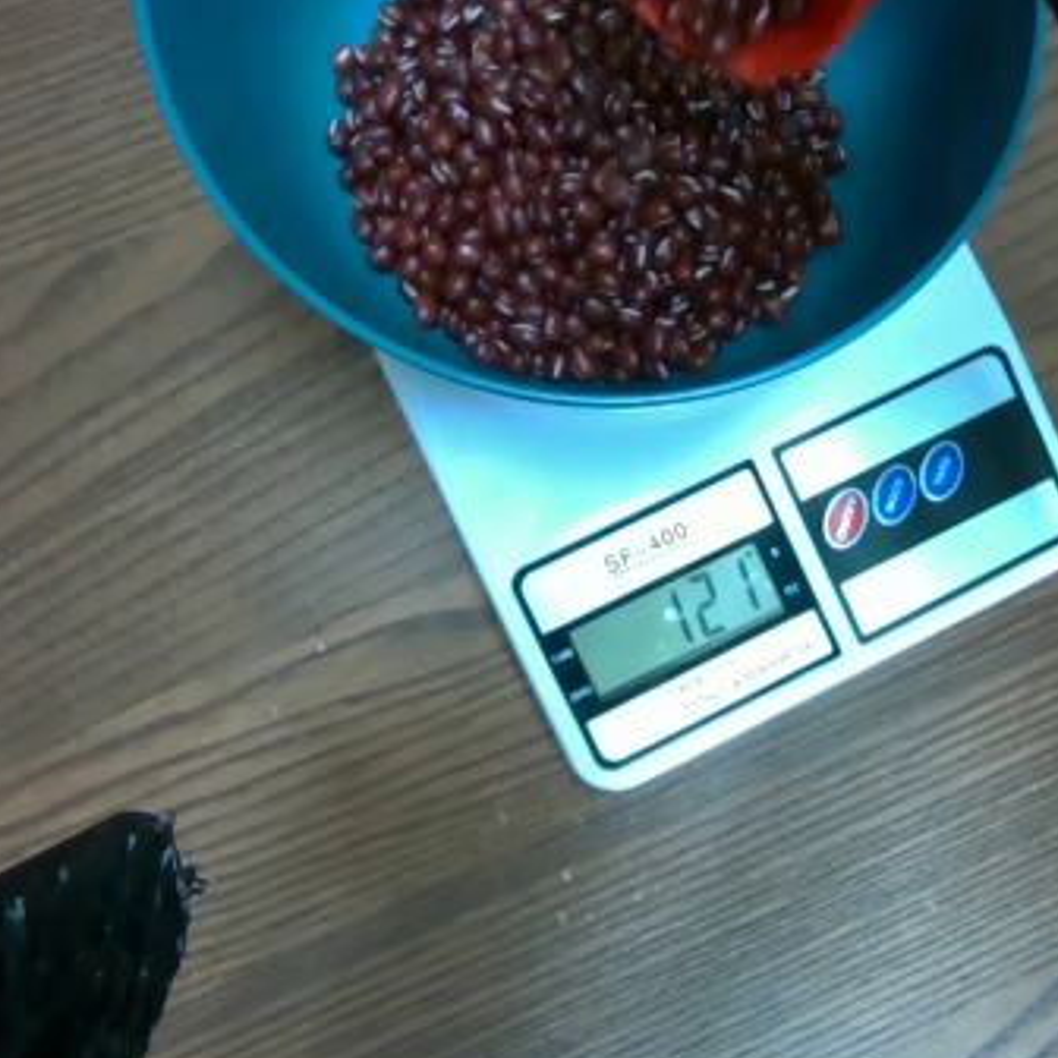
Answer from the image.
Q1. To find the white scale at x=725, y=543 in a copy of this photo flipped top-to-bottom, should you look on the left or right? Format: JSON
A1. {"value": "right"}

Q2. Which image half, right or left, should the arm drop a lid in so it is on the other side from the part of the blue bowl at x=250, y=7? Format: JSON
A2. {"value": "right"}

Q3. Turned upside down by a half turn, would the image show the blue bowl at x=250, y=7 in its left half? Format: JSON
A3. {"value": "no"}

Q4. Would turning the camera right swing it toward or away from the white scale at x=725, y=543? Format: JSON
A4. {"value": "toward"}

